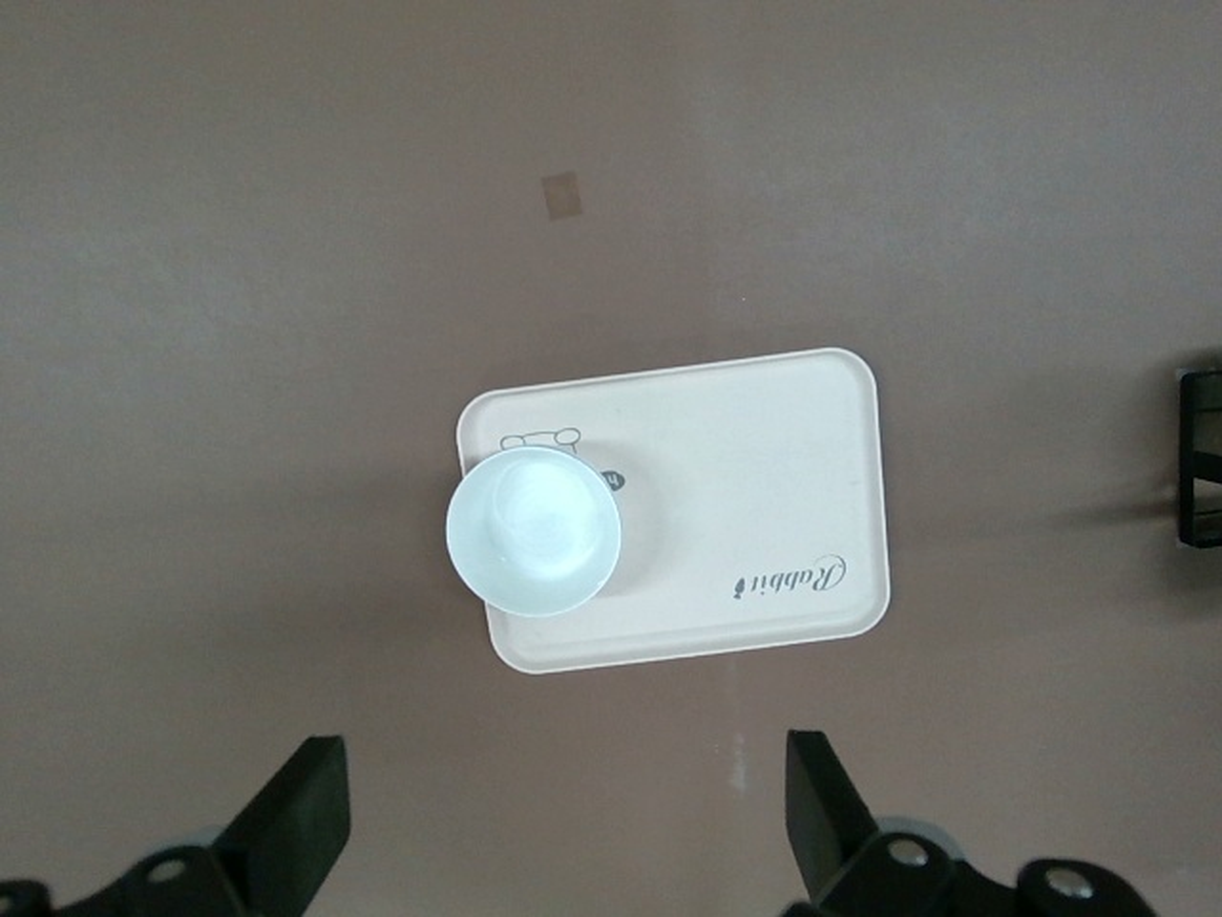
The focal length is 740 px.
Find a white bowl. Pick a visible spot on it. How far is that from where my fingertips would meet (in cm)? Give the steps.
Where the fingertips would meet: at (570, 746), depth ~ 16.4 cm
White bowl: at (531, 520), depth ~ 54.0 cm
Forward = object depth - fingertip depth = 54.0 - 16.4 = 37.6 cm
Right of the fingertips ~ -5.2 cm
Down from the fingertips ~ -2.3 cm
Straight-line distance = sqrt(forward**2 + right**2 + down**2) = sqrt(37.6**2 + (-5.2)**2 + (-2.3)**2) = 38.0 cm
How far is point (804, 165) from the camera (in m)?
0.510
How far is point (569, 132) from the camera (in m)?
0.508
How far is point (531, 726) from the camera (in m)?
0.586
